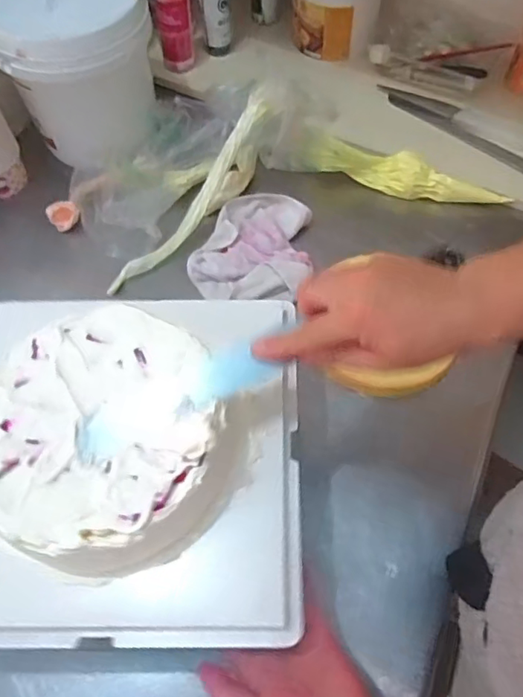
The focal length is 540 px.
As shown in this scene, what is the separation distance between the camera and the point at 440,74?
84.3 centimetres

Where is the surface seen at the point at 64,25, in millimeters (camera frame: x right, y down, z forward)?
(-233, -383, 640)

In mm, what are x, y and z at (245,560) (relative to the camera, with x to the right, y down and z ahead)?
(-11, 156, 407)

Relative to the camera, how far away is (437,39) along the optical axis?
862 millimetres

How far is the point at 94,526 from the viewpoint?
1.190ft

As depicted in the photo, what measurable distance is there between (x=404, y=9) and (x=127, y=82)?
0.489 meters

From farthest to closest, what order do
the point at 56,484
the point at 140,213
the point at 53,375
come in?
the point at 140,213 > the point at 53,375 > the point at 56,484

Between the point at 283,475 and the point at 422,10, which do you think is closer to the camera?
the point at 283,475

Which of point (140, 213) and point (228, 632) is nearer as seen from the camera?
point (228, 632)

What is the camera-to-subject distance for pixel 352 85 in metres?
0.850

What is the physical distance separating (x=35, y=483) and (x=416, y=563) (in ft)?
1.197

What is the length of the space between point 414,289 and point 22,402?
0.958 ft

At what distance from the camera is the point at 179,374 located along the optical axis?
41.0 centimetres

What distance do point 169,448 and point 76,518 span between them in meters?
0.074

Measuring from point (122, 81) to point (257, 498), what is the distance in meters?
0.596

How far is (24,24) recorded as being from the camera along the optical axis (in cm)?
62.9

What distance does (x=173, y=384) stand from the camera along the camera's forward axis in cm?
40.7

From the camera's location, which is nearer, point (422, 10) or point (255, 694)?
point (255, 694)

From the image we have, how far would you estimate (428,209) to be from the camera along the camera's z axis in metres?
0.760

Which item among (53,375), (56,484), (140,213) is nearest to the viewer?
(56,484)

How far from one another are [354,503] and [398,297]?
28.8 centimetres

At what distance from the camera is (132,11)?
0.662 m

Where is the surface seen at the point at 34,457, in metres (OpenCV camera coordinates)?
(-0.157, 0.076, 0.386)
